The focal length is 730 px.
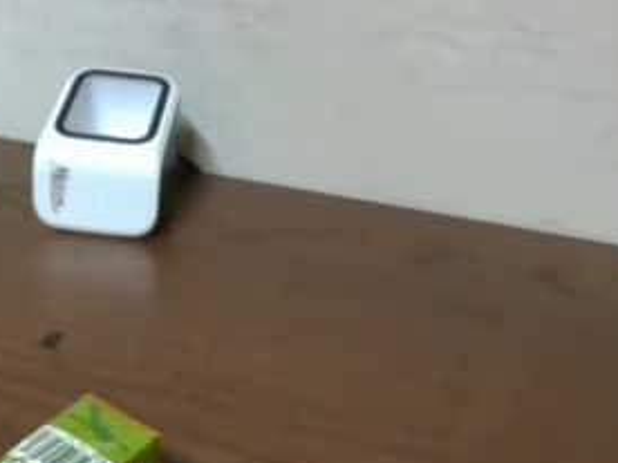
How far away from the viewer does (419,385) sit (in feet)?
1.28

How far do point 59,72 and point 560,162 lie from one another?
0.41 metres

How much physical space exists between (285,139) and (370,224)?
0.10 meters

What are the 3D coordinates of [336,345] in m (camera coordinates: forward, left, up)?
(0.415, -0.016, -0.066)

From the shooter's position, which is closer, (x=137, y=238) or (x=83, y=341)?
(x=83, y=341)

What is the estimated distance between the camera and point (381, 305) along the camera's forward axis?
0.46 metres

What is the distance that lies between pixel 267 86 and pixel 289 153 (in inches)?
2.21

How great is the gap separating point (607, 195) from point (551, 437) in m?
0.26

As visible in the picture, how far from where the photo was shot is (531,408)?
0.39m

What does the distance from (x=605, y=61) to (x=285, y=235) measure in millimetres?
254

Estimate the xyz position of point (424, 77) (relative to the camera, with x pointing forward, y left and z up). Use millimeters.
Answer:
(549, -84, 113)

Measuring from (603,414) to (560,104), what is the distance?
24.4 centimetres

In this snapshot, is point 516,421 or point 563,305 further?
point 563,305

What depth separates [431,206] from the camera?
23.24 inches

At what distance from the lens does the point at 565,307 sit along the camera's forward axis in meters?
0.48

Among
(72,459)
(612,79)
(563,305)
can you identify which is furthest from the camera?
(612,79)

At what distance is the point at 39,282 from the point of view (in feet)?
1.44

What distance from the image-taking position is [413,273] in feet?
1.65

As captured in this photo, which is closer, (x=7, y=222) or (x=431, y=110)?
(x=7, y=222)

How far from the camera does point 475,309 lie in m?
0.47

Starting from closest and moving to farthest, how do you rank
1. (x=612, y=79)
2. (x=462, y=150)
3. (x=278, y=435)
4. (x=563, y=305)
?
(x=278, y=435), (x=563, y=305), (x=612, y=79), (x=462, y=150)

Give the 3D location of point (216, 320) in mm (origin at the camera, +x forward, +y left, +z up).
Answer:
(425, 55, -53)

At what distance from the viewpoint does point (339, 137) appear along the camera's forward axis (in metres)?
0.58
